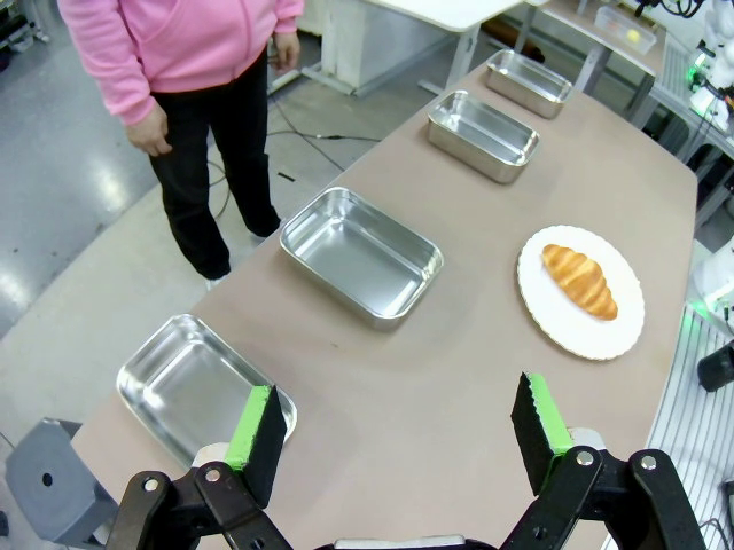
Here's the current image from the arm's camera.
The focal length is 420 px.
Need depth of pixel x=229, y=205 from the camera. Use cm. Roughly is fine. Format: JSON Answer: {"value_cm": 171}
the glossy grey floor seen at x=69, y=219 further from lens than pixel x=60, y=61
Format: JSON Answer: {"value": false}
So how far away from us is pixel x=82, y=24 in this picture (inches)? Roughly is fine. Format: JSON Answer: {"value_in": 19}
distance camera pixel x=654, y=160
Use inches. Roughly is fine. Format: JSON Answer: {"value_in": 30}
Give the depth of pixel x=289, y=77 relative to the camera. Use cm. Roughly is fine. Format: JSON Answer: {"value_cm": 219}
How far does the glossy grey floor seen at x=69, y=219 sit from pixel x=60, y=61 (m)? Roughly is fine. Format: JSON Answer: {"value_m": 1.91}
